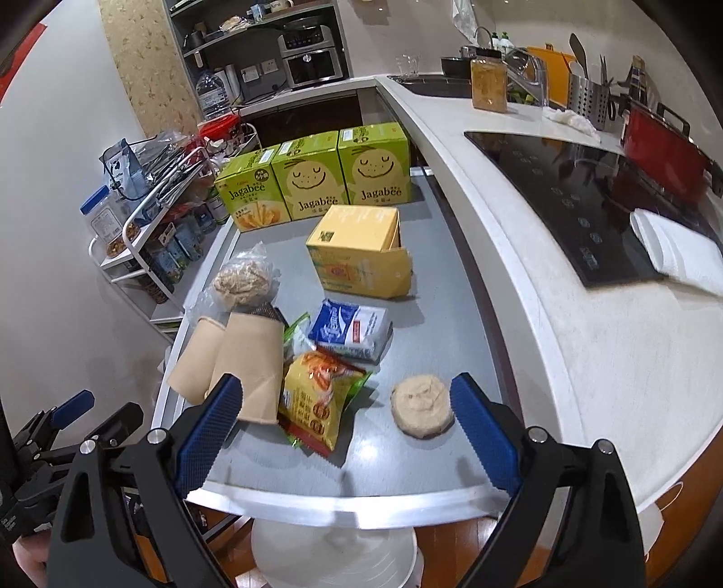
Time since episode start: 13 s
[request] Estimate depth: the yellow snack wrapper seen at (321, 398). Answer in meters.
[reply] That's 0.200 m.
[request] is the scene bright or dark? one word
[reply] bright
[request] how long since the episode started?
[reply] 13 s
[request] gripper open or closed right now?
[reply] open, jaws wide apart
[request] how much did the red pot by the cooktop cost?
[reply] Can't tell the pot's price from a photo.
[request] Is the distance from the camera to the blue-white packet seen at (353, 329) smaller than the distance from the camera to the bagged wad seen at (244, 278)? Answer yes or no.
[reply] yes
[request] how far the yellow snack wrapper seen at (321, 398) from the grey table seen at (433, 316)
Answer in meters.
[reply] 0.154 m or so.
